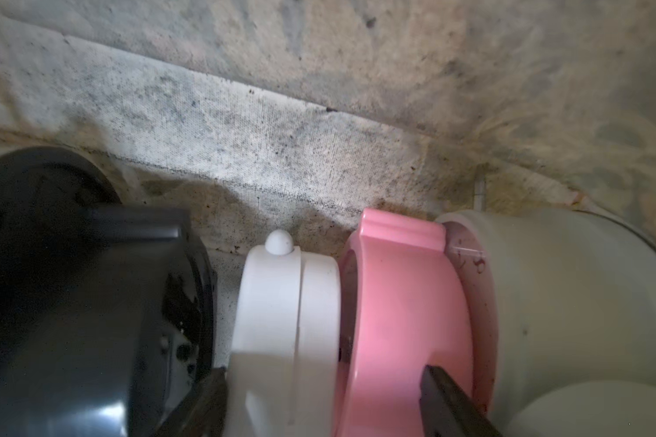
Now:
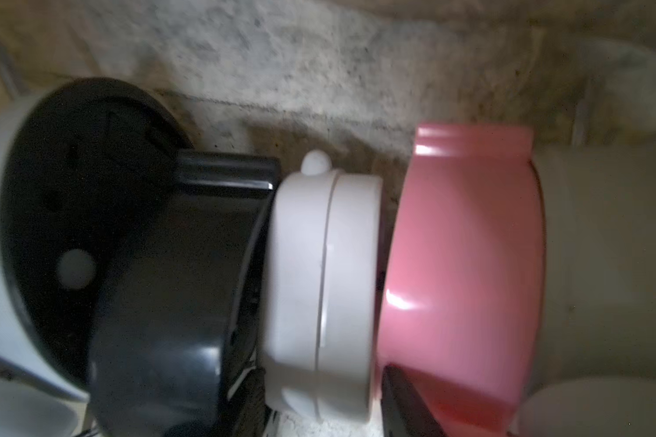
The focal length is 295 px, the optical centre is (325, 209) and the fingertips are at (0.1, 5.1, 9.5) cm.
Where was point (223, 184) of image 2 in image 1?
[139, 236]
